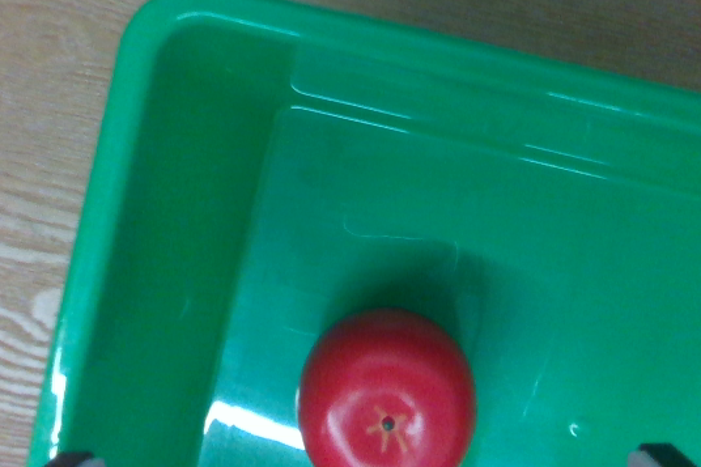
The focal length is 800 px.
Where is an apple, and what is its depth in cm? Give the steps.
Position in the image: (387, 398)
Opposite edges: (298, 396), (474, 396)
Size in the image = 474 − 298 = 176 px
Physical size ≈ 7.0 cm
Depth = focal length × physical size ÷ size in the image = 800 × 7.0 ÷ 176 = 31.8 cm
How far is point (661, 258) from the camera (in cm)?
36.8
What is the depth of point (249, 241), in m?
0.375
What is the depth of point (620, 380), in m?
0.375
